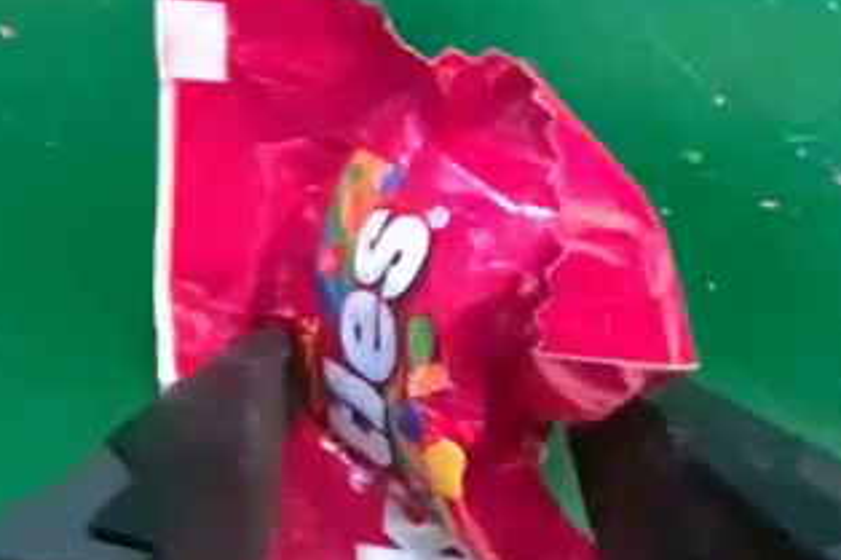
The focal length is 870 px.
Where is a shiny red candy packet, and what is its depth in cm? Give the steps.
Pixel: (405, 213)
Edges: (156, 287), (641, 389)
Size in pixels = sqrt((641 - 156)^2 + (389 - 287)^2) = 496 px
Real size ≈ 5.3 cm
Depth = focal length * real size / size in pixels = 870 * 5.3 / 496 = 9.3 cm
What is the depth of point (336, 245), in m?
0.09
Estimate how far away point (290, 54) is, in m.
0.09
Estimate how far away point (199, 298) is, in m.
0.10
